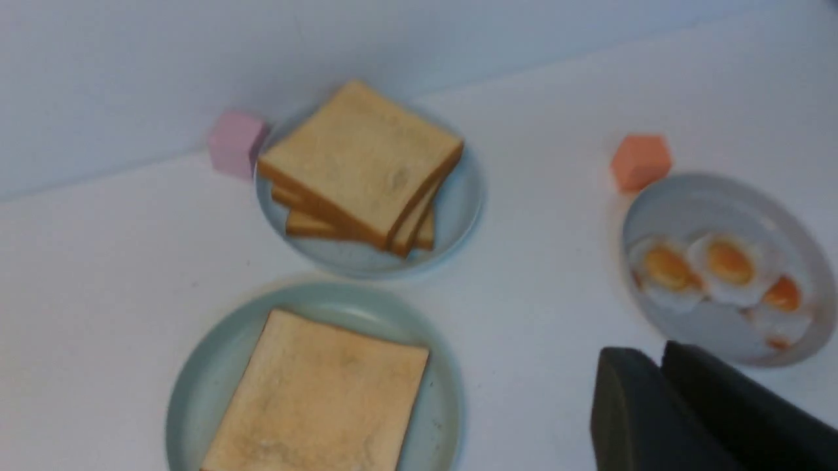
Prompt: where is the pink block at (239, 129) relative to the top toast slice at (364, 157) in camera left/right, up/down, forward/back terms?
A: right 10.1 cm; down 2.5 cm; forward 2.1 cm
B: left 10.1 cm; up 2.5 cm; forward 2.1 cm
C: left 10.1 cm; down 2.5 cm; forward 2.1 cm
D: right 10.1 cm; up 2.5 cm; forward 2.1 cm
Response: B: left 10.1 cm; up 2.5 cm; forward 2.1 cm

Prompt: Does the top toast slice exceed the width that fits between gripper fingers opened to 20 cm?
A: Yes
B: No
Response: B: No

